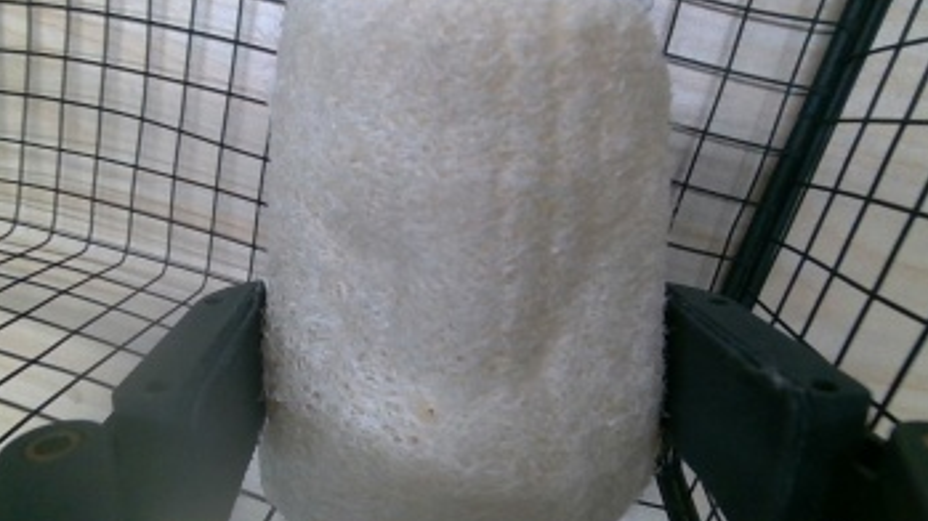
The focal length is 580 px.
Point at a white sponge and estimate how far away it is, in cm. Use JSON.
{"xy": [461, 272], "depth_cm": 7.0}
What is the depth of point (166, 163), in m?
0.164
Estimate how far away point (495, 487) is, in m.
0.074
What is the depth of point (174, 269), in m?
0.173
